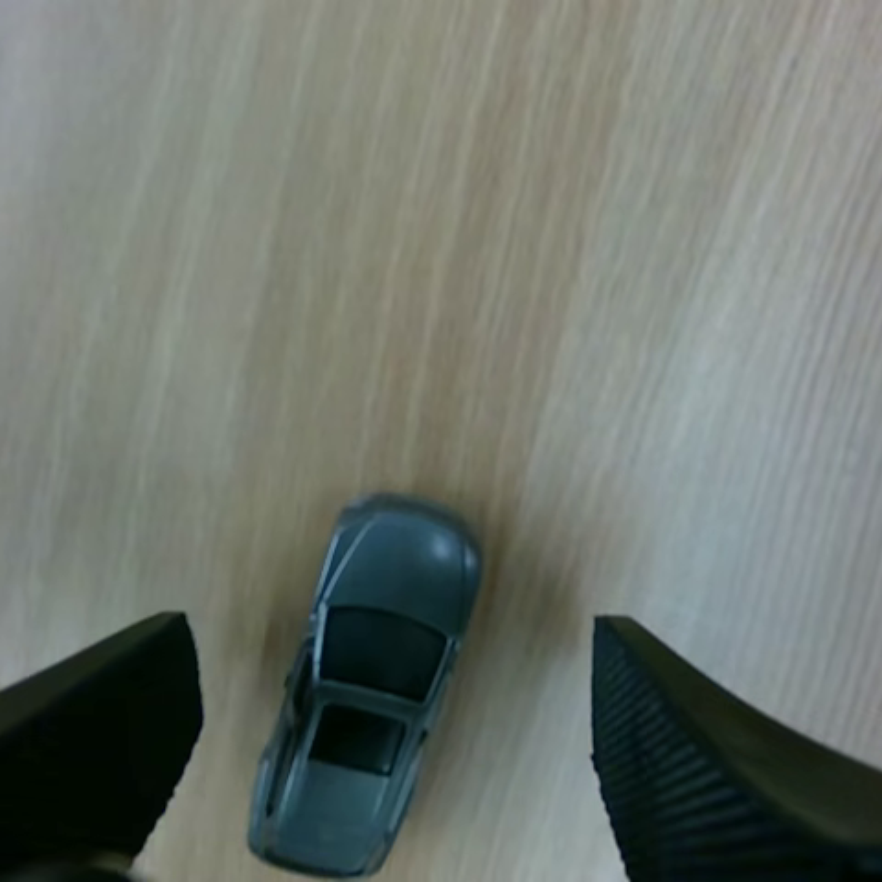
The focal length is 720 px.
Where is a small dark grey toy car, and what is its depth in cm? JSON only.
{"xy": [399, 579], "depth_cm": 11.9}
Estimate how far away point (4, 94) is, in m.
0.118
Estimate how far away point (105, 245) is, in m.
0.122
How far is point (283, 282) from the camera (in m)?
0.124
